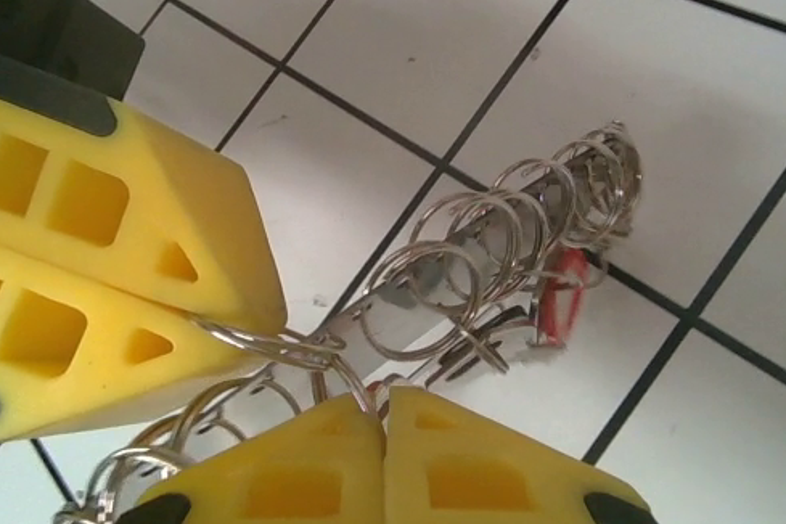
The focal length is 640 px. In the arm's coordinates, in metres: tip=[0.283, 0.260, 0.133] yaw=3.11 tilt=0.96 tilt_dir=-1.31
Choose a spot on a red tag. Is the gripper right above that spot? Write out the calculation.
Red tag: pixel (561, 298)
Where the gripper would land: (537, 458)
Gap right in the picture ~ 0.014 m
Gap up in the picture ~ 0.048 m
Picture right, in the arm's axes = (cos(yaw), sin(yaw)) = (cos(3.11), sin(3.11)) = (-1.000, 0.032)
Picture up, in the arm's axes = (-sin(yaw), cos(yaw)) = (-0.032, -1.000)
Move = gap right * picture right + gap up * picture up = 0.014 * (-1.000, 0.032) + 0.048 * (-0.032, -1.000) = (-0.016, -0.048) m
Goal = tip + move = (0.283, 0.260) + (-0.016, -0.048) = (0.267, 0.212) m
Length of the move = sqrt((-0.016)**2 + (-0.048)**2) = 0.051 m
Lined up (within 0.02 m)? 0.051 >= 0.02, so no
